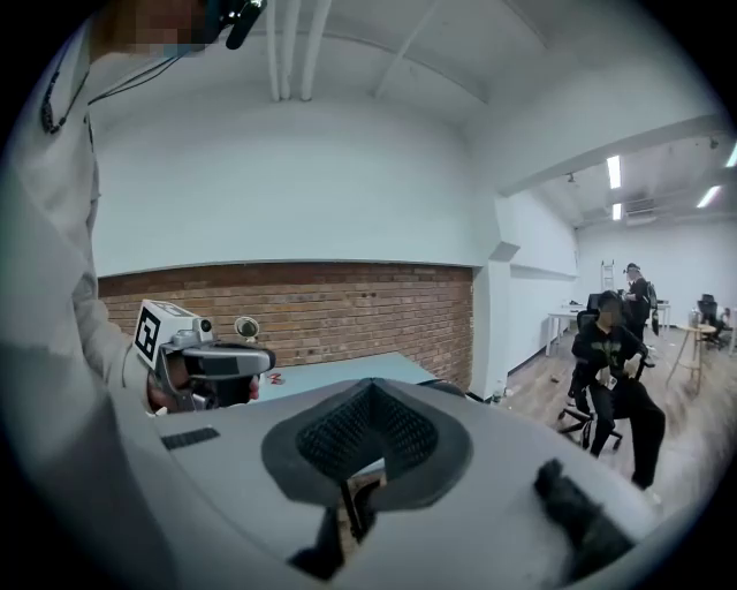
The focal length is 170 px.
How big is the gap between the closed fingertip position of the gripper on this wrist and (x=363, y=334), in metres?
1.14

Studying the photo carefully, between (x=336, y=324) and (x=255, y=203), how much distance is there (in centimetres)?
92.5

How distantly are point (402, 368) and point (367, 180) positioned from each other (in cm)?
127.3

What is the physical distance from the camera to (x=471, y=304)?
1606 millimetres

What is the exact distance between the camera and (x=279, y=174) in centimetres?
89.0

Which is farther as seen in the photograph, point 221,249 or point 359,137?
point 359,137

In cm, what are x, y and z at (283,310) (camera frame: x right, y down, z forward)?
(-56.2, 9.7, 104.0)

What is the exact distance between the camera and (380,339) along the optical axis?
126.7cm

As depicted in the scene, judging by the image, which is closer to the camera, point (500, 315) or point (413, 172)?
point (413, 172)

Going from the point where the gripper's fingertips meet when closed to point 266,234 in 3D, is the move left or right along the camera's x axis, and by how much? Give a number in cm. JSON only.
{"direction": "left", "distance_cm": 59.6}

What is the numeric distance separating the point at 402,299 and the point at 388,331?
0.27 metres

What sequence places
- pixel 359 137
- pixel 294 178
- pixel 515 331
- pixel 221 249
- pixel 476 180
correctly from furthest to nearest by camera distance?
1. pixel 515 331
2. pixel 476 180
3. pixel 359 137
4. pixel 294 178
5. pixel 221 249

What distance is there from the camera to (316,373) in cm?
96.6

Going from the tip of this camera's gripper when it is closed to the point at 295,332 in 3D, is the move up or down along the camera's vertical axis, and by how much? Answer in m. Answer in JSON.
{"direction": "down", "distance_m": 0.189}

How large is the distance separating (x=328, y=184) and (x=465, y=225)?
47.06 inches

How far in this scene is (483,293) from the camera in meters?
1.51

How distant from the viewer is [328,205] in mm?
999

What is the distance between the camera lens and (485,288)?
4.866ft

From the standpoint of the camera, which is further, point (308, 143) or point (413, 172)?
point (413, 172)

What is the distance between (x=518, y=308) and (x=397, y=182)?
2291 millimetres

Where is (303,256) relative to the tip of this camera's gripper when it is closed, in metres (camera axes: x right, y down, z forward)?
(-0.388, -0.278, 0.846)

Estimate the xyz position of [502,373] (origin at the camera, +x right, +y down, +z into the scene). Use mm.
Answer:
(1406, 847, 1524)

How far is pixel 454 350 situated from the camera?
5.029 feet

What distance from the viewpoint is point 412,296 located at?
1361mm

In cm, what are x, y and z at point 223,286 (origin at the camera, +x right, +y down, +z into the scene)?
(-93.4, -5.7, 90.5)

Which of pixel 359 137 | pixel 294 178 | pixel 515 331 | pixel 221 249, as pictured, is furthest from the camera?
pixel 515 331

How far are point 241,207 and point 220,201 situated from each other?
15.7cm
